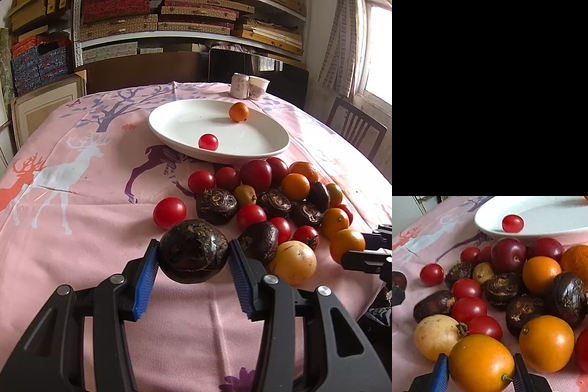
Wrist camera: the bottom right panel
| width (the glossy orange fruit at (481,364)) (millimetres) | 38 |
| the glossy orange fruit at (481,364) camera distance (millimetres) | 106 |
